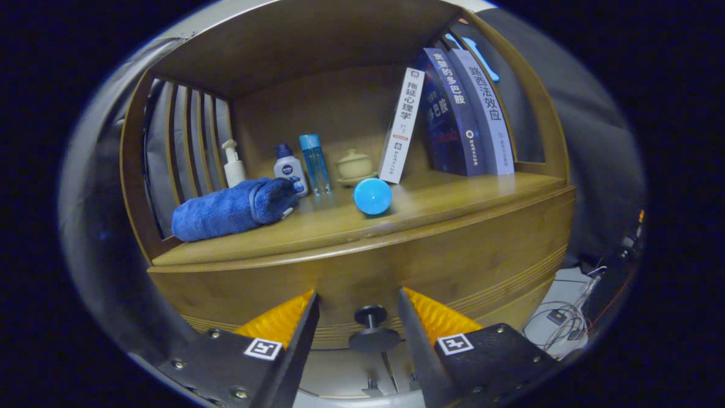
How far away does the drawer @ (389, 276) sit from the point where this was shot (cm)?
Answer: 13.7
For the log: distance between the drawer @ (389, 276) and the point at (342, 123) (cm)?
Answer: 43.7
I'd like to know the distance between the point at (394, 127) and the point at (268, 226). Answer in cm.
Answer: 25.4
